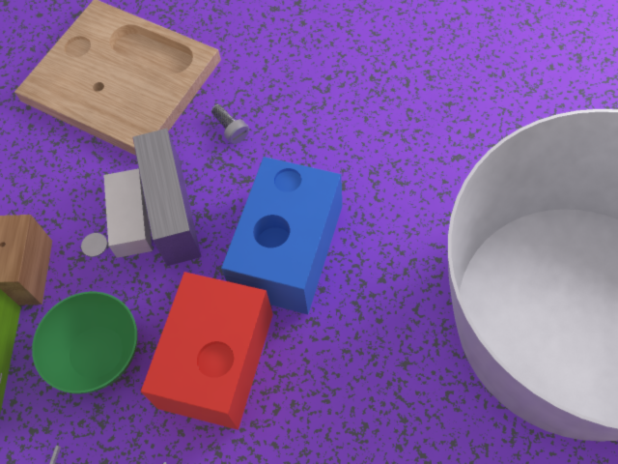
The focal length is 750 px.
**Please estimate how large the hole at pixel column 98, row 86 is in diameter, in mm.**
11 mm

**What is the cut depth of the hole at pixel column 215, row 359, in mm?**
6 mm

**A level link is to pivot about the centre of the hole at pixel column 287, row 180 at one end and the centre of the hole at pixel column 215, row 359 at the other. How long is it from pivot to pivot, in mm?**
158 mm

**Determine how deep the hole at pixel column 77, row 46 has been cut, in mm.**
5 mm

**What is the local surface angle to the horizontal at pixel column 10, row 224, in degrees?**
0 deg

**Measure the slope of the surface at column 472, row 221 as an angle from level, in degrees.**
80 deg

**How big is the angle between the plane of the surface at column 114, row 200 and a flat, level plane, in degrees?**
0 deg

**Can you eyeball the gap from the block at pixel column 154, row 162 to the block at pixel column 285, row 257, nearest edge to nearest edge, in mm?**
37 mm

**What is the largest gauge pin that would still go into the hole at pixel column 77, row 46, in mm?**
27 mm

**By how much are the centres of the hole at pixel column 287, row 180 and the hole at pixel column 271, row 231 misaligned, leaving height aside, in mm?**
48 mm

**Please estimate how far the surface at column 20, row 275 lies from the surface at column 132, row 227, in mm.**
97 mm

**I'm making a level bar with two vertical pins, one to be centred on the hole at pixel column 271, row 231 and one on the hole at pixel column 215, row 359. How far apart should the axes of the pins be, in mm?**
110 mm

